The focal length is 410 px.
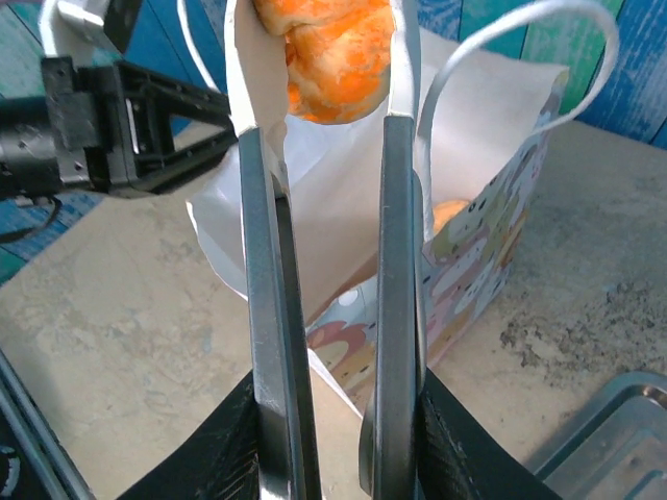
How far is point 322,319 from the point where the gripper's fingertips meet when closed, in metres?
0.081

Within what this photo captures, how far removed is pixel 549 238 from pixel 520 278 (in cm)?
6.4

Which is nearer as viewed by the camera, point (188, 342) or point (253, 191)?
point (253, 191)

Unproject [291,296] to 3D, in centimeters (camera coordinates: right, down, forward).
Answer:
(-1.0, 1.1, 9.6)

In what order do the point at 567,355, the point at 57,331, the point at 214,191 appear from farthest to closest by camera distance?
1. the point at 57,331
2. the point at 567,355
3. the point at 214,191

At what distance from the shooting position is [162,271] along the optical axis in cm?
54.5

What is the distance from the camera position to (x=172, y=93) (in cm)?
22.9

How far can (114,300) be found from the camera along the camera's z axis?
1.756 feet

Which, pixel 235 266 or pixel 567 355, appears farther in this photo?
pixel 567 355

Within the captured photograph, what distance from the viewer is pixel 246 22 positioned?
12.3 centimetres

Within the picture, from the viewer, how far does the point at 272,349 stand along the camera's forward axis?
0.082m

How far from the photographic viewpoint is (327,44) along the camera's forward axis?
5.28 inches

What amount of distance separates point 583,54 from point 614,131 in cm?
11.4

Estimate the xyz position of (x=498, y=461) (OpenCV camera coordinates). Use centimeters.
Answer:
(2.3, 3.0, 5.6)

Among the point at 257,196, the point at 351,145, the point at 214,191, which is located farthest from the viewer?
the point at 351,145

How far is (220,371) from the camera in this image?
45.6 cm

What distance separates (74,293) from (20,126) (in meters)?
0.412

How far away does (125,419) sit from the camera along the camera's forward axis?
449 mm

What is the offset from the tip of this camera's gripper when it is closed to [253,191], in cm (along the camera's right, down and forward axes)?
(-2.1, -4.6, 0.3)

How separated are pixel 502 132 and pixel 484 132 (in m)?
0.015

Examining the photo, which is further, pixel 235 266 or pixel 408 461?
pixel 235 266

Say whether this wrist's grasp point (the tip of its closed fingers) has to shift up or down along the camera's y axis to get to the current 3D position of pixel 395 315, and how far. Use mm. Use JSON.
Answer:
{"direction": "up", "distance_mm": 19}

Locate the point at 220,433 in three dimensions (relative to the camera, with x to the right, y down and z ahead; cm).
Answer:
(-1.8, 2.9, 6.4)

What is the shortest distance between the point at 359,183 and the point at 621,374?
300 mm

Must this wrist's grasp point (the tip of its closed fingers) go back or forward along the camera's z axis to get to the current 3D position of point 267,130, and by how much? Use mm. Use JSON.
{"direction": "forward", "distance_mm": 18}

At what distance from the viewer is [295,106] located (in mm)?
150

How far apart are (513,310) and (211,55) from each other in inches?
25.89
